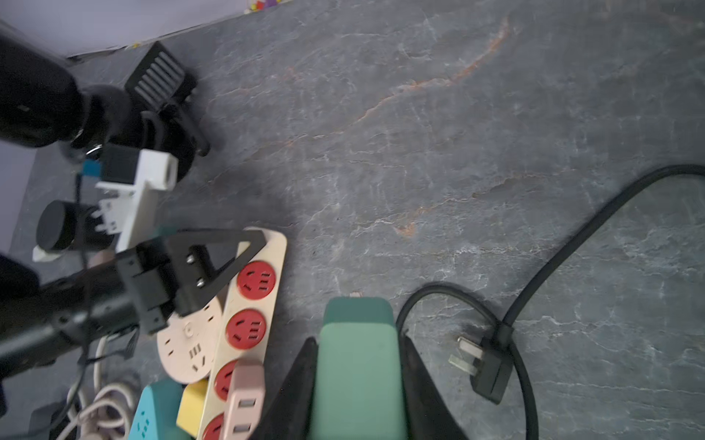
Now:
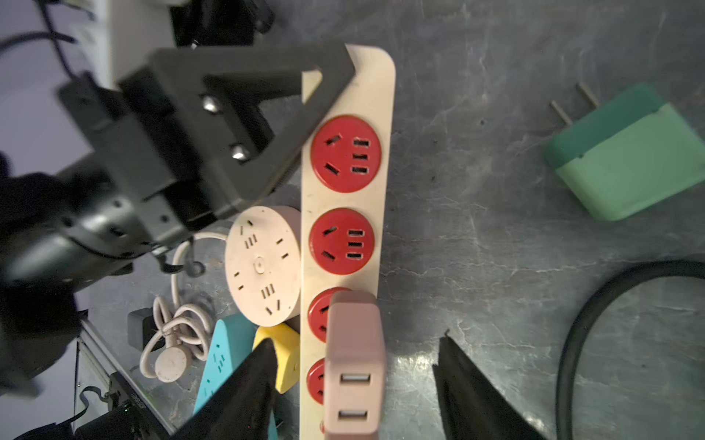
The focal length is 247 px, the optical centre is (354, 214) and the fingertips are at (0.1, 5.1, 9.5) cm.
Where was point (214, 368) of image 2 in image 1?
[137, 436]
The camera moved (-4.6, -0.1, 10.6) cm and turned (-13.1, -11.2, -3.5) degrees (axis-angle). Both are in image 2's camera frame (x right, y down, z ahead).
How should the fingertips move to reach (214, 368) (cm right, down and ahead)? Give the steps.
Match in image 1: (137, 436)
Lens distortion: small, but non-square pixels can throw off triangulation
Estimated depth ≈ 24.6 cm
Right of the camera ≈ -14.0 cm
Down from the camera ≈ 14.4 cm
Offset = (right, down, depth) − fingertips = (-14.0, 14.4, 24.6) − (0.1, 5.1, 9.5) = (-14.1, 9.3, 15.1) cm
Between the fingers? no
